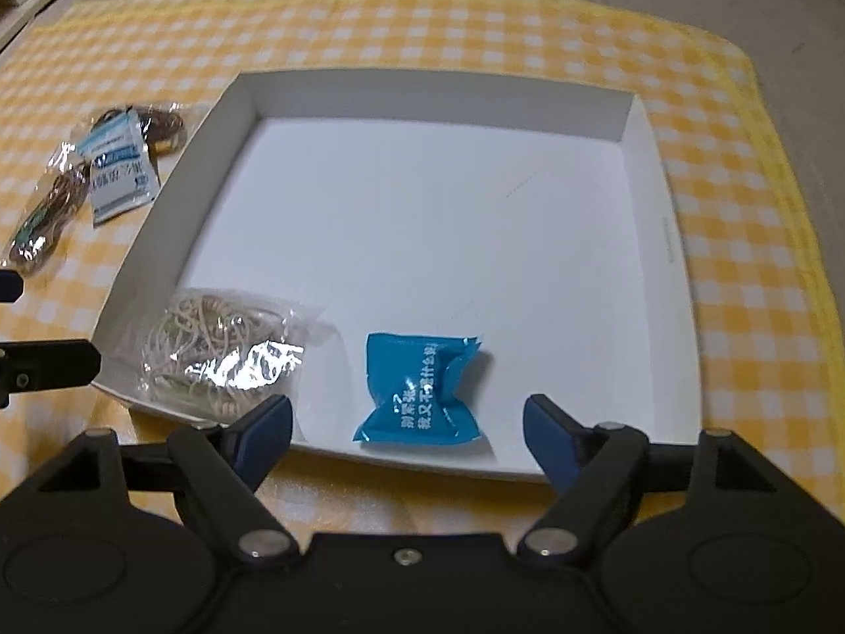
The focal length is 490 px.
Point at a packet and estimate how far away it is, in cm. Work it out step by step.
Position in the image: (413, 371)
Edges: (417, 444), (422, 336)
Size in the image = sqrt((422 - 417)^2 + (444 - 336)^2) = 108 px
Physical size ≈ 5.7 cm
Distance = focal length * physical size / size in the image = 490 * 5.7 / 108 = 25.9 cm
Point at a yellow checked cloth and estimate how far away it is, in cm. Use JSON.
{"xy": [768, 327], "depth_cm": 26.6}
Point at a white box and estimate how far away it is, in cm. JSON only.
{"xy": [505, 212], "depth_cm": 32.4}
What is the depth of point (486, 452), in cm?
24.3
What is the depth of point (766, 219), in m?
0.315
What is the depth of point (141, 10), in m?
0.535
